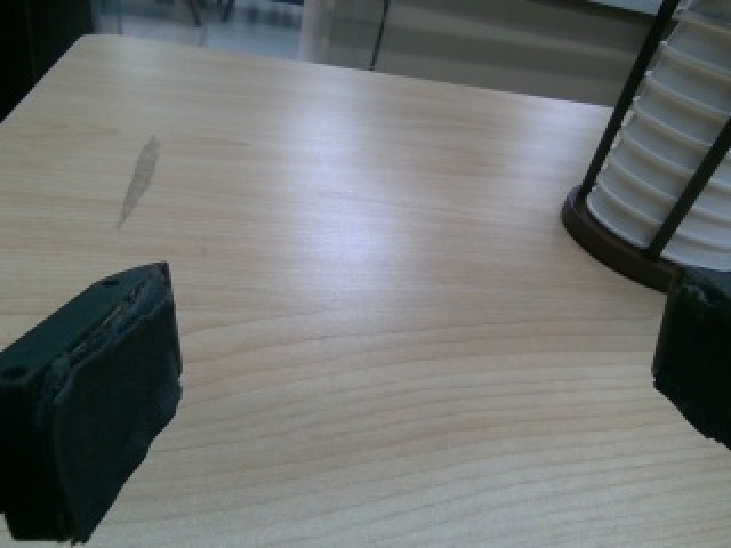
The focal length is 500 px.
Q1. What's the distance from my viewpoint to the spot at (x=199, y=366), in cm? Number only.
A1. 16.1

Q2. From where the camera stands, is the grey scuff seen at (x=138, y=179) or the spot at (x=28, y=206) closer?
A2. spot at (x=28, y=206)

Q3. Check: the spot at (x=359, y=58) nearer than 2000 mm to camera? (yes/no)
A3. yes

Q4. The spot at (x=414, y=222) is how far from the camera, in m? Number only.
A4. 0.259

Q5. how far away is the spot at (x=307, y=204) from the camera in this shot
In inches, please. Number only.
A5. 10.0

